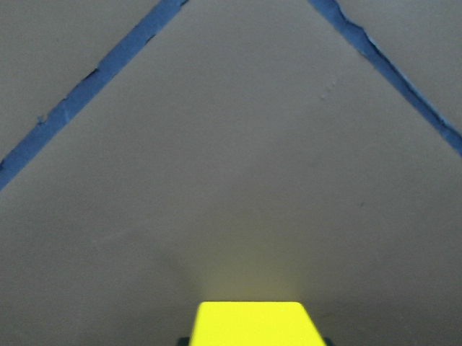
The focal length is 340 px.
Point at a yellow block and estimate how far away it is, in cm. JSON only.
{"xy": [225, 324], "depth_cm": 13.6}
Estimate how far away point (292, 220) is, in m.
0.161
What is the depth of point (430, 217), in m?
0.161
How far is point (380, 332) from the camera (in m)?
0.161
